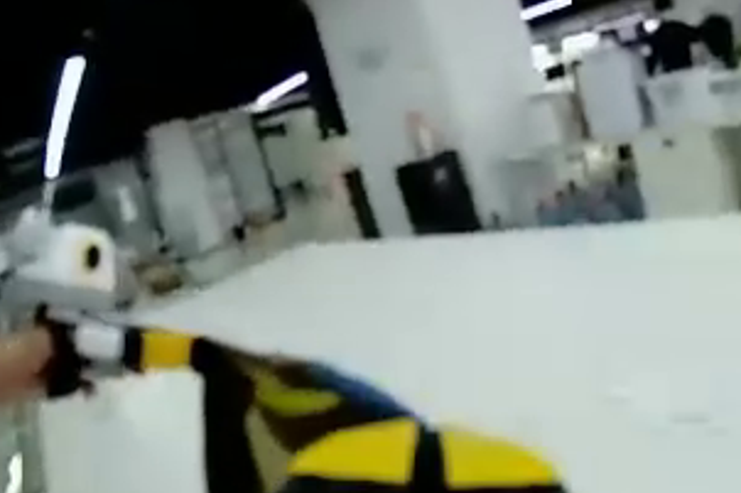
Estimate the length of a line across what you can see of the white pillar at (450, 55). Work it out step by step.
Actual size ≈ 138.3 cm
Edges: (337, 90), (527, 33)
Size in the image = √((527 - 337)² + (90 - 33)²) = 198 px
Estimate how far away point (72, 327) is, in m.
0.30
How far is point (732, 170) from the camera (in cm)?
225.1
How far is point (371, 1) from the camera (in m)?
3.15
